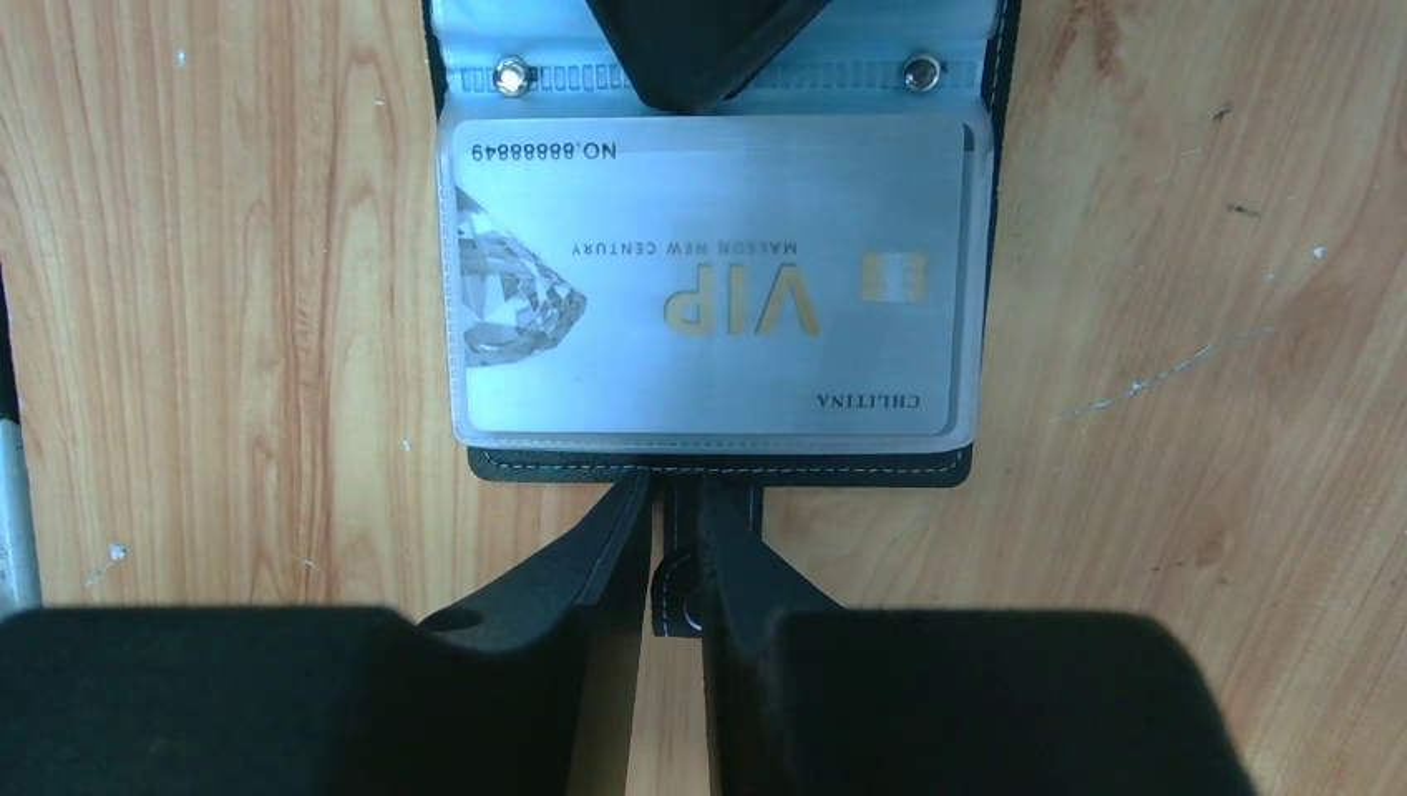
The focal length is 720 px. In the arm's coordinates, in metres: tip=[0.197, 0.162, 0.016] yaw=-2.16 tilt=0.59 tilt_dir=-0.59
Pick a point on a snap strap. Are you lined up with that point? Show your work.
Snap strap: pixel (672, 589)
Where the gripper would land: (669, 479)
Offset right in the picture: about 0.001 m
Offset up in the picture: about -0.022 m
Picture right, in the arm's axes = (cos(yaw), sin(yaw)) = (cos(-2.16), sin(-2.16)) = (-0.556, -0.831)
Picture up, in the arm's axes = (-sin(yaw), cos(yaw)) = (0.831, -0.556)
Move = offset right * picture right + offset up * picture up = 0.001 * (-0.556, -0.831) + (-0.022) * (0.831, -0.556) = (-0.019, 0.011) m
Target = tip + move = (0.197, 0.162) + (-0.019, 0.011) = (0.178, 0.173) m
Length of the move = sqrt((-0.019)^2 + 0.011^2) = 0.022 m
Lined up (within 0.02 m)? 0.022 >= 0.02, so no
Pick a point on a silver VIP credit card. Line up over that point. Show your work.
Silver VIP credit card: pixel (710, 286)
Where the gripper would land: (669, 479)
Offset right in the picture: about 0.009 m
Offset up in the picture: about 0.044 m
Picture right, in the arm's axes = (cos(yaw), sin(yaw)) = (cos(-2.16), sin(-2.16)) = (-0.556, -0.831)
Picture up, in the arm's axes = (-sin(yaw), cos(yaw)) = (0.831, -0.556)
Move = offset right * picture right + offset up * picture up = 0.009 * (-0.556, -0.831) + 0.044 * (0.831, -0.556) = (0.032, -0.032) m
Target = tip + move = (0.197, 0.162) + (0.032, -0.032) = (0.229, 0.130) m
Length of the move = sqrt(0.032^2 + (-0.032)^2) = 0.045 m
Already lined up (within 0.02 m)? 0.045 >= 0.02, so no
